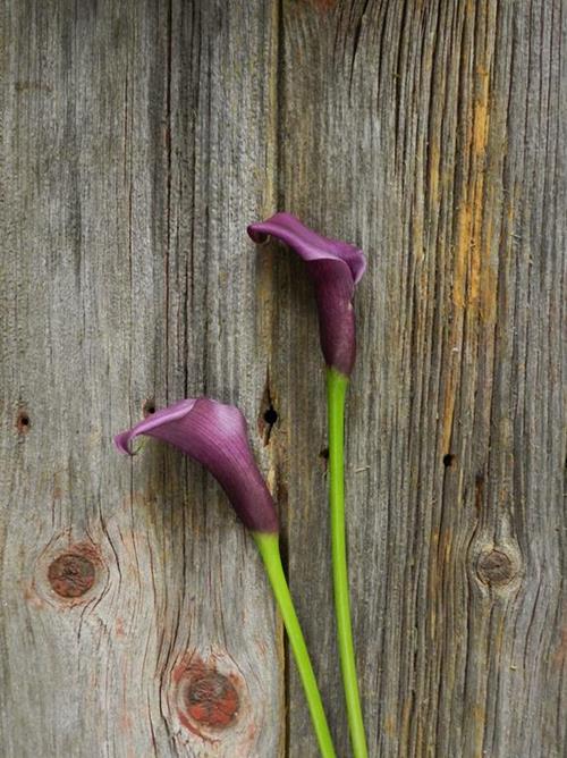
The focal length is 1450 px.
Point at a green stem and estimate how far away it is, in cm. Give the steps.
Pixel: (340, 556)
Edge pixels: (330, 369), (354, 757)
Size in the image = √((354 - 330)² + (757 - 369)²) = 389 px
Real size ≈ 19.9 cm
Distance from the camera = focal length · real size / size in the image = 1450 · 19.9 / 389 = 74.2 cm
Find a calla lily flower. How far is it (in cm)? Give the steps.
Pixel: (247, 499)
Edge pixels: (186, 401), (332, 755)
Size in the image = √((332 - 186)² + (755 - 401)²) = 383 px
Real size ≈ 19.2 cm
Distance from the camera = focal length · real size / size in the image = 1450 · 19.2 / 383 = 72.7 cm
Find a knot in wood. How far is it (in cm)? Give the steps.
Pixel: (211, 699)
Edge pixels: (193, 672), (228, 725)
Size in the image = √((228 - 193)² + (725 - 672)²) = 64 px
Real size ≈ 3.4 cm
Distance from the camera = focal length · real size / size in the image = 1450 · 3.4 / 64 = 77.0 cm
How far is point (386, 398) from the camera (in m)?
0.76
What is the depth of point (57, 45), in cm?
75.2
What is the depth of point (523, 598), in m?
0.76
